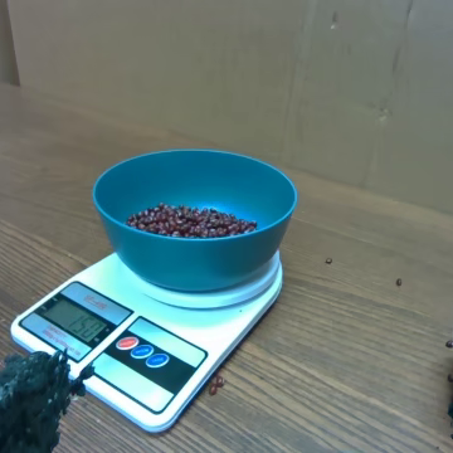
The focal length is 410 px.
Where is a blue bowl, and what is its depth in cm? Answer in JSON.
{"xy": [198, 178], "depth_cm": 42.2}
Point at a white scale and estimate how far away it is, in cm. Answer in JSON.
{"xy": [155, 335], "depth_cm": 30.7}
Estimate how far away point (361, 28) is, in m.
0.555
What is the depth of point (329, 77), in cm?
60.2
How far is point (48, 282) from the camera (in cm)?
37.6
